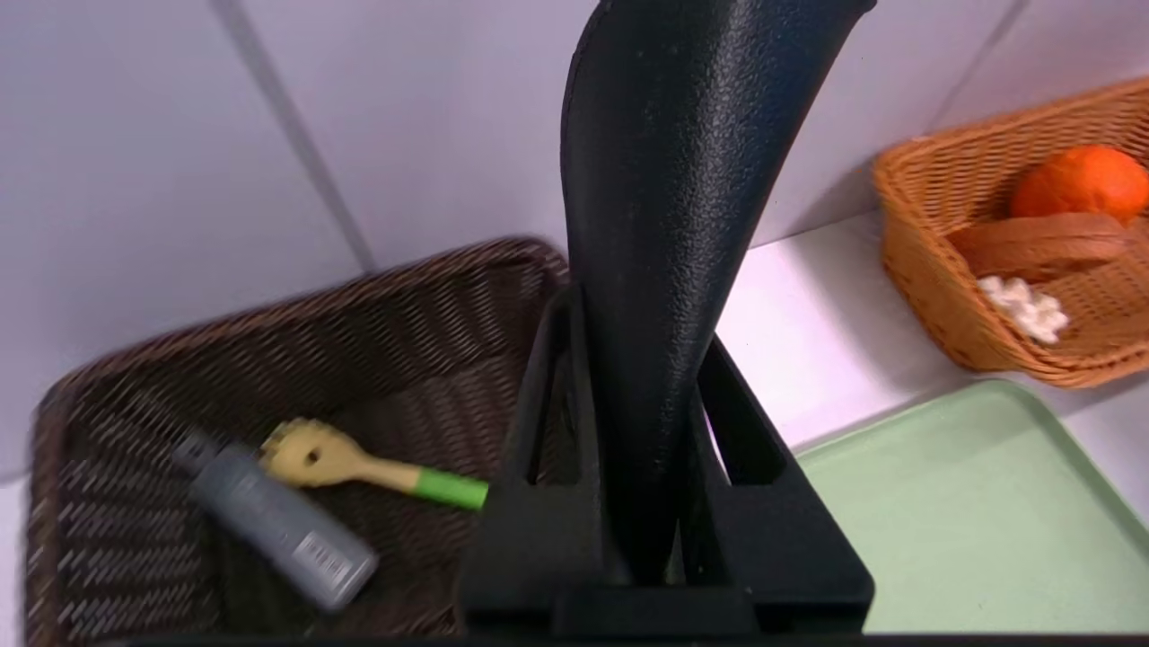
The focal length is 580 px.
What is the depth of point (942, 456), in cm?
39.1
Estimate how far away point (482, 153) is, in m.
0.298
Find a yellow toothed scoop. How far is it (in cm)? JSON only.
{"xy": [312, 456], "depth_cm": 37.5}
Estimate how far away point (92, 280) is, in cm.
28.0
